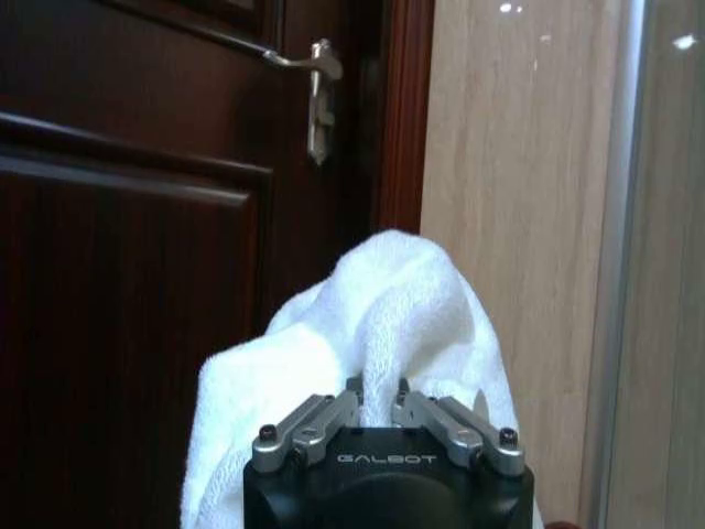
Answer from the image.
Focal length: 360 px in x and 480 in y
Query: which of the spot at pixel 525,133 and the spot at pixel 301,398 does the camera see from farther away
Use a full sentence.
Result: Between the spot at pixel 525,133 and the spot at pixel 301,398, the greater distance from the camera belongs to the spot at pixel 525,133.
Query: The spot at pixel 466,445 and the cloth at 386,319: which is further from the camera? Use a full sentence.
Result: Ranking the spot at pixel 466,445 and the cloth at 386,319 by depth, the farther comes out as the cloth at 386,319.
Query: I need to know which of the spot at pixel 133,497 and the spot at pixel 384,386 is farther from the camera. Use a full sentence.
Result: Of the spot at pixel 133,497 and the spot at pixel 384,386, the one sitting further away is the spot at pixel 133,497.
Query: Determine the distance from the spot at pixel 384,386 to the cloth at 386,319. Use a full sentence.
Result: The real-world distance between the spot at pixel 384,386 and the cloth at 386,319 is approximately 2.7 cm.
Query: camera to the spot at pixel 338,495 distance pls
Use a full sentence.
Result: In this image, the depth of the spot at pixel 338,495 is roughly 11.5 cm.
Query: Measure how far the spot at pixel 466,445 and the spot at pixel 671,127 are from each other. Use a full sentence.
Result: The Euclidean distance from the spot at pixel 466,445 to the spot at pixel 671,127 measures 87.4 cm.
